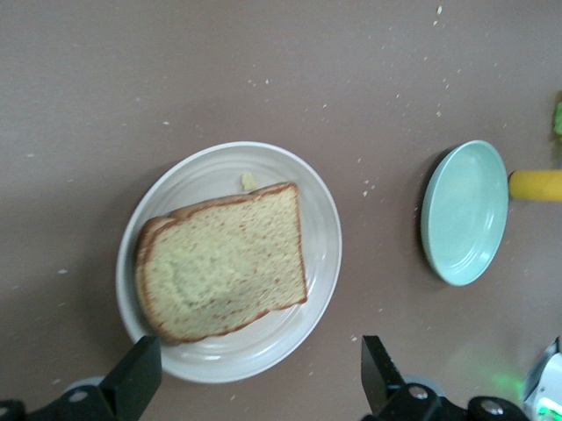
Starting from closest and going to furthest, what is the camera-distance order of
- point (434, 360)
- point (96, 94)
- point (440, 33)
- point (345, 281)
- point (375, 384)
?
point (375, 384)
point (96, 94)
point (345, 281)
point (440, 33)
point (434, 360)

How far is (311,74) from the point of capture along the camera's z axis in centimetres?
32.3

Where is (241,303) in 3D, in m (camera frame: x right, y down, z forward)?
(-0.036, 0.074, 0.284)

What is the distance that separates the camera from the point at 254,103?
29.5cm

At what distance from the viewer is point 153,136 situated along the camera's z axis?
254mm

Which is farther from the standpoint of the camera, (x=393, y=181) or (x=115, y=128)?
(x=393, y=181)

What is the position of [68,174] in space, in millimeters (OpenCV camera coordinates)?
(-145, -27, 227)

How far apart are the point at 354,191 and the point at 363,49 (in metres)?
0.149

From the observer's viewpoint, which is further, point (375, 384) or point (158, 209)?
point (158, 209)

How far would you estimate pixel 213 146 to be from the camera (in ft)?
0.918

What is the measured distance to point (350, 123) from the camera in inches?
14.05

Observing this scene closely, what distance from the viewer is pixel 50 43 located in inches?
8.43

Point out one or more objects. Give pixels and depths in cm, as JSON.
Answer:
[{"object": "bread slice", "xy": [223, 262], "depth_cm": 27.2}, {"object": "plate", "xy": [211, 172], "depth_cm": 27.0}]

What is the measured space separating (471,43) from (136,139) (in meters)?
0.456

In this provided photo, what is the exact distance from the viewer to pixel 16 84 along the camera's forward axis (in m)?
0.207

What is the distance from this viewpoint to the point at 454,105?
17.85 inches

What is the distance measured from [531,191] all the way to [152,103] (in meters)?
0.573

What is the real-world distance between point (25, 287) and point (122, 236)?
6.6 cm
